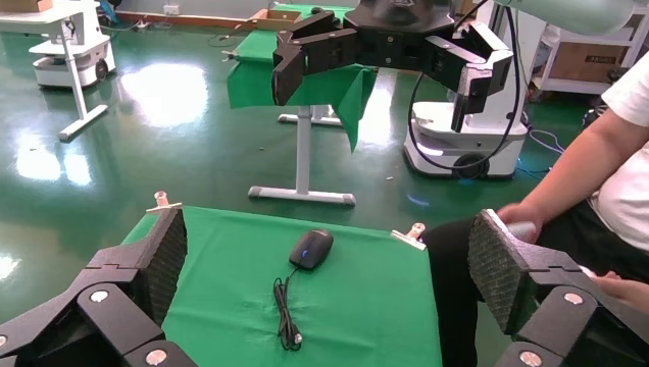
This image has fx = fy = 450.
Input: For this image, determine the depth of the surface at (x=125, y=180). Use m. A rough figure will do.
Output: 2.34 meters
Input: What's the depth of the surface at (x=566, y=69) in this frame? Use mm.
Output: 3434 millimeters
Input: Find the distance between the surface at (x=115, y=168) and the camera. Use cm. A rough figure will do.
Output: 244 centimeters
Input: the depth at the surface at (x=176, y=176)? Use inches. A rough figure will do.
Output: 95 inches
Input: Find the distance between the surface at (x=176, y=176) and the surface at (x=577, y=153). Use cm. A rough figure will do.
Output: 205 centimeters
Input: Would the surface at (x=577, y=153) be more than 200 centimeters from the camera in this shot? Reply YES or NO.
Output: NO
